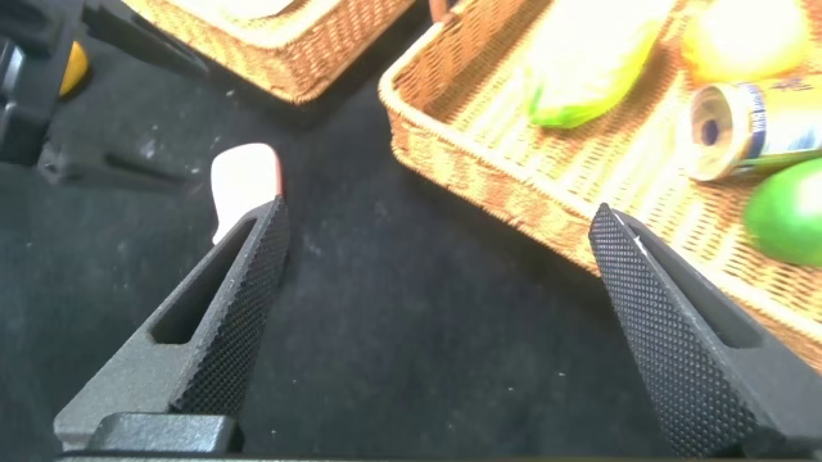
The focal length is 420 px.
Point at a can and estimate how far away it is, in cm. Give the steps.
Position in the image: (749, 130)
Edge pixels: (747, 82), (754, 170)
Apparent size = √((754 - 747)² + (170 - 82)²) = 88 px
True size ≈ 5.6 cm
Distance from the camera = focal length × true size / apparent size = 420 × 5.6 / 88 = 26.7 cm
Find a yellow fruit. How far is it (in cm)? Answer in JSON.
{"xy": [746, 40], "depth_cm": 28.8}
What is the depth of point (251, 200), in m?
0.321
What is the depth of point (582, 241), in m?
0.271
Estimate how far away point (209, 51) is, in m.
0.428
